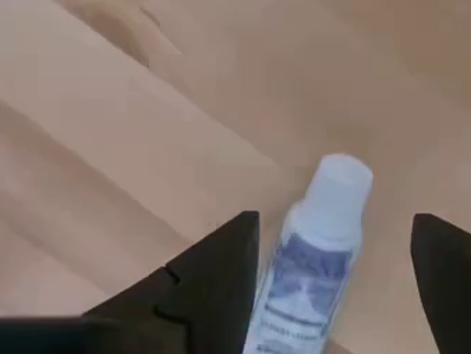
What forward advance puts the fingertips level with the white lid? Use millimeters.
28mm
